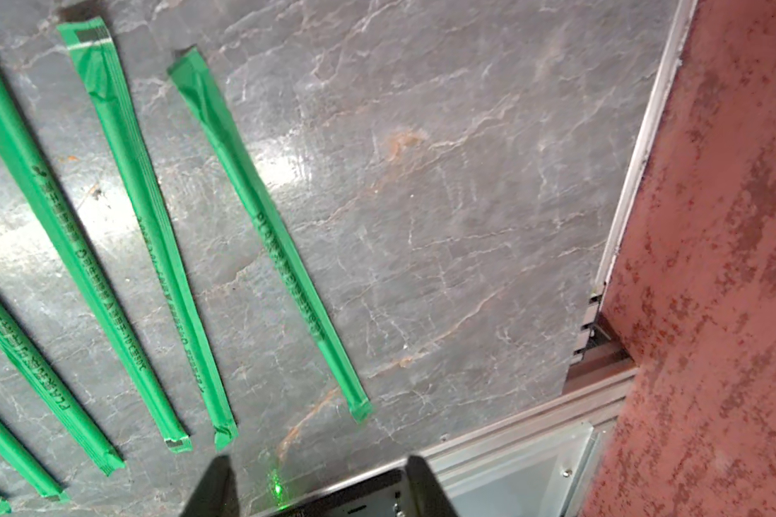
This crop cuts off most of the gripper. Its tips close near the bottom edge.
the laid-out straws at (275, 239) distance (gripper tips) (millimetres) ... 139
